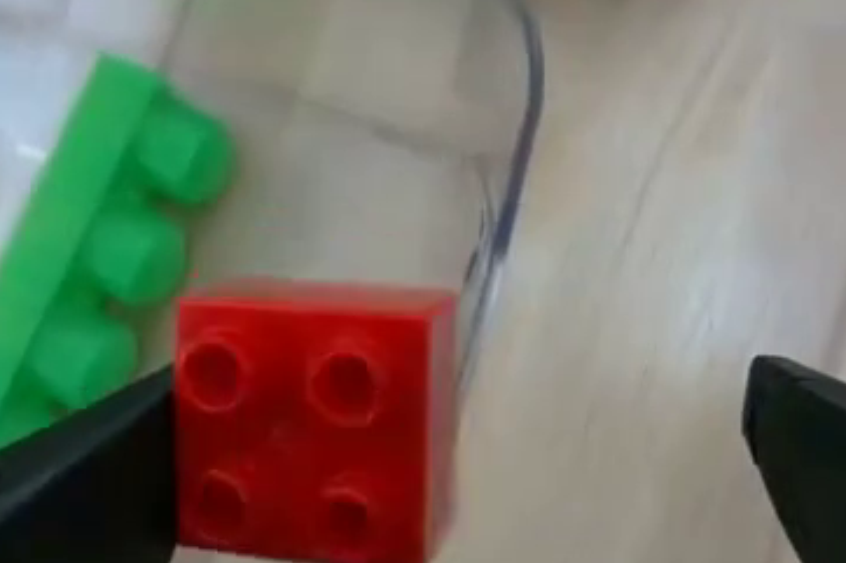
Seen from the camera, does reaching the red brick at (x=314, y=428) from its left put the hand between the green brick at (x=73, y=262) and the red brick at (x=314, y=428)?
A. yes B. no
A
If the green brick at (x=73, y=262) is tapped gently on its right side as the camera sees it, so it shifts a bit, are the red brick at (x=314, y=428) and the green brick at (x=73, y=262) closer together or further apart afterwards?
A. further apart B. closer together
A
